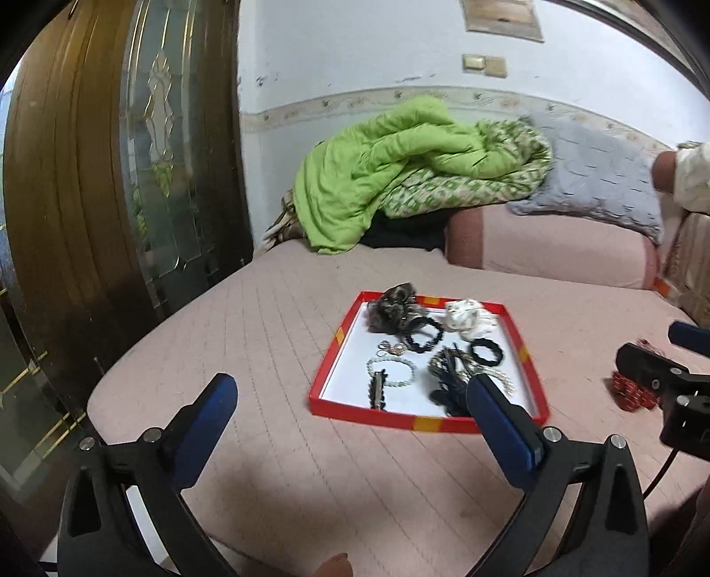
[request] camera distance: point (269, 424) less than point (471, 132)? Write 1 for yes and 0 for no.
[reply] 1
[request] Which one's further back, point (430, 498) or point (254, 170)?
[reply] Point (254, 170).
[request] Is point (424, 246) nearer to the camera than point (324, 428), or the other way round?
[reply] Point (324, 428).
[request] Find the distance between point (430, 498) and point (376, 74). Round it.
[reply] 1.19 m.
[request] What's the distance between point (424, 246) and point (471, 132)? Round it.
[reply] 0.42 m.
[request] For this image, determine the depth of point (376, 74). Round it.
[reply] 0.79 m.
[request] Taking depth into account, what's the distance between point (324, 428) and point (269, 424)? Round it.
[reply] 0.06 m.
